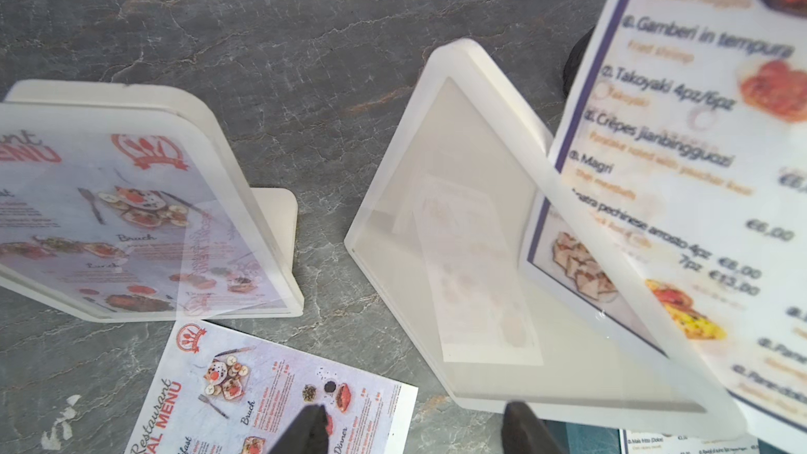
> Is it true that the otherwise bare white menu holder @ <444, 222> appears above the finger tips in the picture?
yes
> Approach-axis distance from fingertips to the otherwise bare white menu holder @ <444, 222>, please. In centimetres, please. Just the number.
10.7
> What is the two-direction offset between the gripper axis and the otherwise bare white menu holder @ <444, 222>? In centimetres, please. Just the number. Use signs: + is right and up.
(1.9, 0.5)
